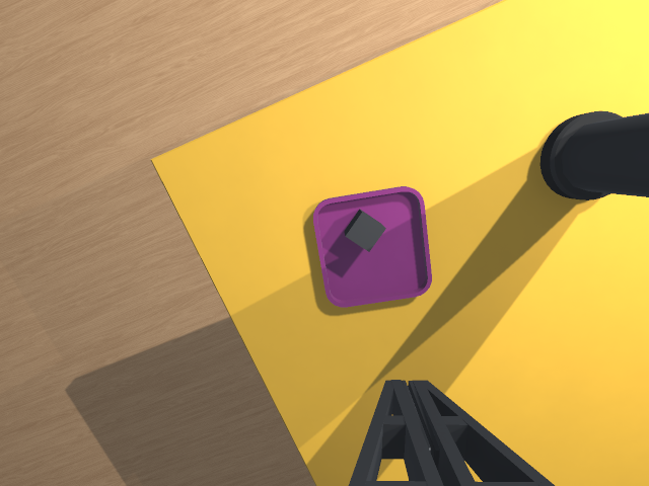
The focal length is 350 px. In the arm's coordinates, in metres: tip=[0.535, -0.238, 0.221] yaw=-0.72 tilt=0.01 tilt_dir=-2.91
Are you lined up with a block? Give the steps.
Block: pixel (364, 230)
Going straight down, the gripper lands at: (350, 232)
Error right in the picture: about 0.015 m
Error up in the picture: about 0.003 m
Picture right, in the arm's axes = (cos(yaw), sin(yaw)) = (cos(-0.72), sin(-0.72)) = (0.752, -0.659)
Picture up, in the arm's axes = (-sin(yaw), cos(yaw)) = (0.659, 0.752)
Move = error right * picture right + error up * picture up = 0.015 * (0.752, -0.659) + 0.003 * (0.659, 0.752) = (0.013, -0.008) m
Goal = tip + move = (0.535, -0.238) + (0.013, -0.008) = (0.548, -0.246) m
Distance to move = sqrt(0.013^2 + (-0.008)^2) = 0.015 m
Lined up (within 0.02 m)? 0.015 < 0.02, so yes
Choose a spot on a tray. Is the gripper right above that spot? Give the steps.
Tray: pixel (389, 257)
Going straight down, the gripper lands at: (350, 232)
Error right in the picture: about 0.048 m
Error up in the picture: about -0.035 m
Picture right, in the arm's axes = (cos(yaw), sin(yaw)) = (cos(-0.72), sin(-0.72)) = (0.752, -0.659)
Picture up, in the arm's axes = (-sin(yaw), cos(yaw)) = (0.659, 0.752)
Move = error right * picture right + error up * picture up = 0.048 * (0.752, -0.659) + (-0.035) * (0.659, 0.752) = (0.013, -0.058) m
Goal = tip + move = (0.535, -0.238) + (0.013, -0.058) = (0.548, -0.296) m
Distance to move = sqrt(0.013^2 + (-0.058)^2) = 0.059 m
Lined up (within 0.02 m)? 0.059 >= 0.02, so no
